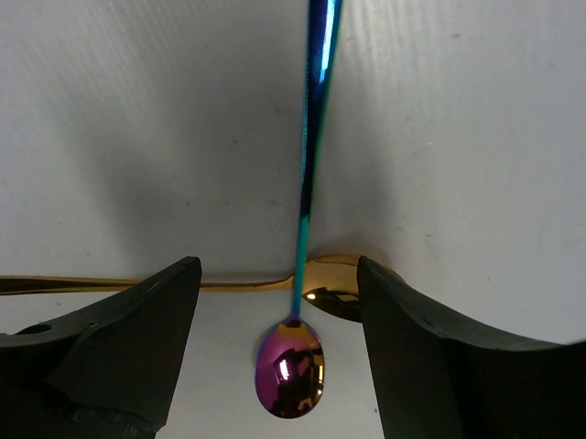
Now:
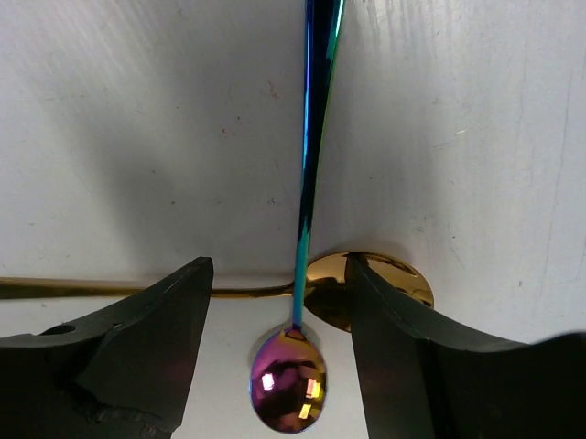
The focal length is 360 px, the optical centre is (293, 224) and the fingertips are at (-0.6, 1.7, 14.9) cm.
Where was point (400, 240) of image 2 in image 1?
[383, 237]
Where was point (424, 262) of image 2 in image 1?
[405, 258]
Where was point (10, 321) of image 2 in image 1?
[8, 316]
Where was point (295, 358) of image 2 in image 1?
[297, 345]
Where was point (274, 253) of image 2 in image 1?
[273, 249]
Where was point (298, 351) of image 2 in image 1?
[299, 339]
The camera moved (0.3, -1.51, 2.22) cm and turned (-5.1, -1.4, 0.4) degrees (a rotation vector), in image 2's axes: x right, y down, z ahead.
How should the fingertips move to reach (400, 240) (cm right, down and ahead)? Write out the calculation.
Match in image 1: (383, 237)
Lens distortion: small
Corrected for the turn = (383, 237) rotated by (5.1, 1.4, -0.4) degrees = (392, 204)
Disparity in y = 204 - 240 = -36 px
Pixels from centre = 204 - 224 = -20 px
Depth = (focal length * move down - pixels from centre * move ahead) / disparity = (360 * (-1.51) - (-20) * 2.22) / (-36) = (-543.6 - (-44.4)) / (-36) = -499.2 / (-36) = 13.9 cm
Right of the camera = (x - centre x) * depth / focal length = (400 - 293) * 13.9 / 360 = 4.1 cm
Down from the camera = (y - centre y) * depth / focal length = (240 - 224) * 13.9 / 360 = 0.6 cm
From the fingertips = (right, down, depth) - fingertips = (4.1, 0.6, 13.9) - (-0.6, 1.7, 14.9) = (4.7, -1.1, -1.0) cm
Is that point where the fingertips would close? maybe
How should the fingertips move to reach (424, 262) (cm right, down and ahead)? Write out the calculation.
Match in image 1: (405, 258)
Lens distortion: small
Corrected for the turn = (405, 258) rotated by (5.1, 1.4, -0.4) degrees = (414, 225)
Disparity in y = 225 - 262 = -37 px
Pixels from centre = 225 - 224 = 1 px
Depth = (focal length * move down - pixels from centre * move ahead) / disparity = (360 * (-1.51) - 1 * 2.22) / (-37) = (-543.6 - 2.22) / (-37) = -545.82 / (-37) = 14.8 cm
Right of the camera = (x - centre x) * depth / focal length = (424 - 293) * 14.8 / 360 = 5.4 cm
Down from the camera = (y - centre y) * depth / focal length = (262 - 224) * 14.8 / 360 = 1.6 cm
From the fingertips = (right, down, depth) - fingertips = (5.4, 1.6, 14.8) - (-0.6, 1.7, 14.9) = (6.0, -0.1, -0.1) cm
Is that point where the fingertips would close? no
